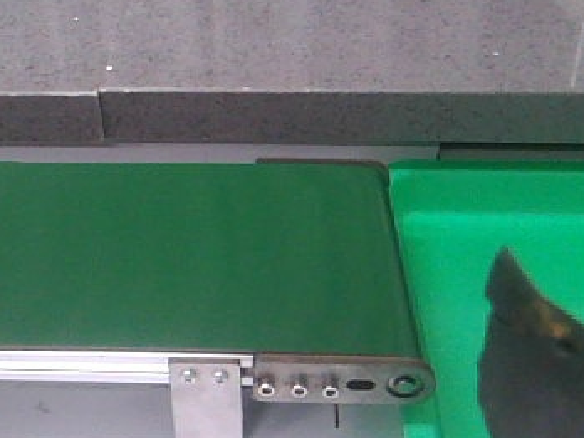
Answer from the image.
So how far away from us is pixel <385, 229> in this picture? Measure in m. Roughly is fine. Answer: 0.46 m
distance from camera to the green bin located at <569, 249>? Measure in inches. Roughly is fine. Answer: 22 in
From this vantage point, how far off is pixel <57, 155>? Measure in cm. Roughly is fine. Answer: 54 cm
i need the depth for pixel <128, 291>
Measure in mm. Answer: 414 mm
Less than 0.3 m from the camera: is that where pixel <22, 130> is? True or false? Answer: false
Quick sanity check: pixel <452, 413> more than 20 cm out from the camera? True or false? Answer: true
